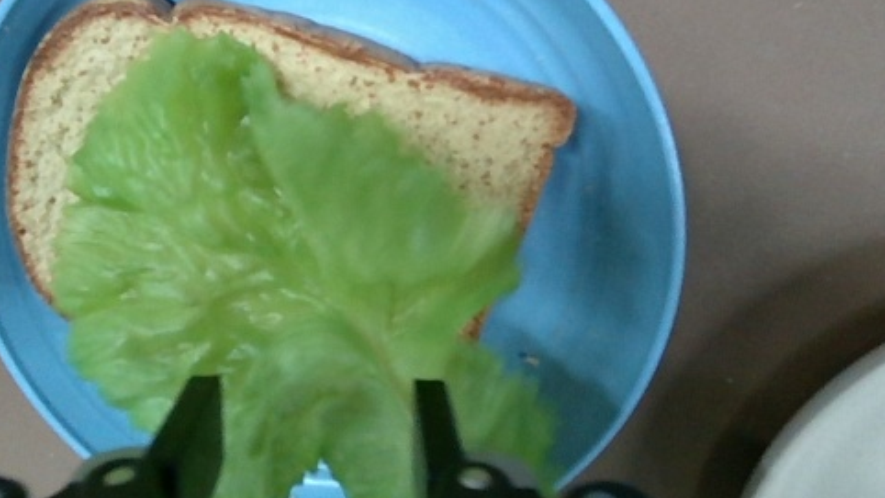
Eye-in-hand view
depth reading for the lettuce at (268,267) (millimeters):
176
TCP to the bread slice at (454,122) along tool axis (millimeters):
22
the bread slice at (454,122) lateral offset (millimeters; count right as positive):
+33
the lettuce at (268,267) left/right of gripper:
left
